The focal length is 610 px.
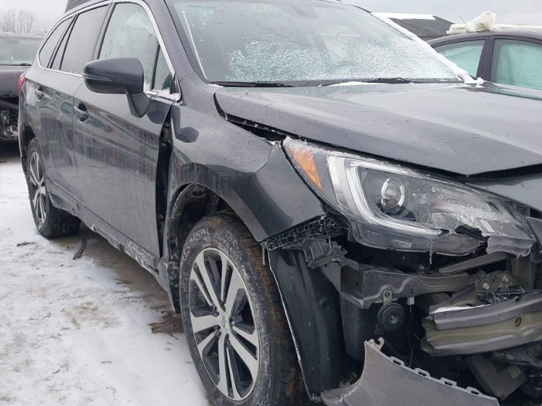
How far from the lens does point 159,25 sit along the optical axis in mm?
2902

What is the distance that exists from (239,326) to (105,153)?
1.43 metres

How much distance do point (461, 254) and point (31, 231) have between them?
4.59 m

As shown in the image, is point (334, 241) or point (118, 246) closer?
point (334, 241)

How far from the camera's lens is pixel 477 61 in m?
5.55

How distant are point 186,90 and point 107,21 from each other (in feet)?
4.35

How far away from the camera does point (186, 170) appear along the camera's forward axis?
96.4 inches

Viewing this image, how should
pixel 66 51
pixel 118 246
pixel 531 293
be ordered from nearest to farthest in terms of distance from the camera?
1. pixel 531 293
2. pixel 118 246
3. pixel 66 51

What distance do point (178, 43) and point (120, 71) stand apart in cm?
31

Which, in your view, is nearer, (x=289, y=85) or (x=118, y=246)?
(x=289, y=85)

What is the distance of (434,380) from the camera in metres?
1.63

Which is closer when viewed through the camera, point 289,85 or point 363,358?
point 363,358

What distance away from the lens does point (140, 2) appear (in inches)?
125

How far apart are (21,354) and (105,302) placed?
717 mm

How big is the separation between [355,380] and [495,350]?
0.45 metres

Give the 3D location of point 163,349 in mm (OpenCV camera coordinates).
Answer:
(-550, 753, 3134)

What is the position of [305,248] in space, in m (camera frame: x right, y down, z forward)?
(0.11, 0.14, 1.86)

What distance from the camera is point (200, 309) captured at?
2572 mm

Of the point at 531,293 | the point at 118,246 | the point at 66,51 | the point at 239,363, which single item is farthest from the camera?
the point at 66,51

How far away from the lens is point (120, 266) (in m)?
4.44

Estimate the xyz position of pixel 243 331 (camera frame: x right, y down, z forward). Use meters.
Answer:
(-0.10, 0.48, 2.27)

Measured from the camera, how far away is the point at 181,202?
256 centimetres

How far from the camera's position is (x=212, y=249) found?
2358 mm
